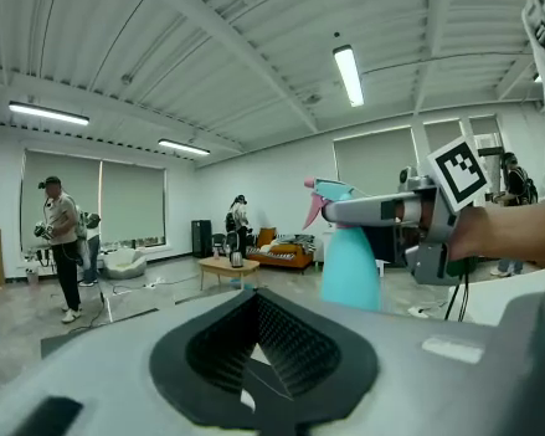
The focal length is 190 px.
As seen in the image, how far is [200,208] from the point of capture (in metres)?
5.33

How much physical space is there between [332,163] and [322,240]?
1625 mm

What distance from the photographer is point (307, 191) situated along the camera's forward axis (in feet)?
13.27

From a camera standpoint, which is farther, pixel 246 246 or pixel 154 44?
pixel 246 246

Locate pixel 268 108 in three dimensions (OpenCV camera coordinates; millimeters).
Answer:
(-31, -1900, 2950)

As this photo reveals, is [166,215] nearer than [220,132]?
No

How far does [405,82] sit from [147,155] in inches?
226.14

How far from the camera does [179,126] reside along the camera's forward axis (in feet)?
9.57

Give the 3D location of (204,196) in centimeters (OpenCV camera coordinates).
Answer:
(-200.1, -60.8, 524.0)

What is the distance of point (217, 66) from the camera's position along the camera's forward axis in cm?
177.9

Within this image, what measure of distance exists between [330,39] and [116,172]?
4976mm

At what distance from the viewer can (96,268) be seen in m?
2.47

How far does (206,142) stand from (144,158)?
1.83 m

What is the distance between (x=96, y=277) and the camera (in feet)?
8.09

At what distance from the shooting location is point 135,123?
8.868 ft

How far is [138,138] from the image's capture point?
3.31 metres

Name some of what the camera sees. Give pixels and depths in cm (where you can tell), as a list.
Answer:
- person [60,245]
- spray bottle [351,265]: 20.7 cm

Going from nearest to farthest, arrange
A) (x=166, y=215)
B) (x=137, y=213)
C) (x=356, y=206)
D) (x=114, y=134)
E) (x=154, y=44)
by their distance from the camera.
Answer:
(x=356, y=206), (x=154, y=44), (x=114, y=134), (x=137, y=213), (x=166, y=215)
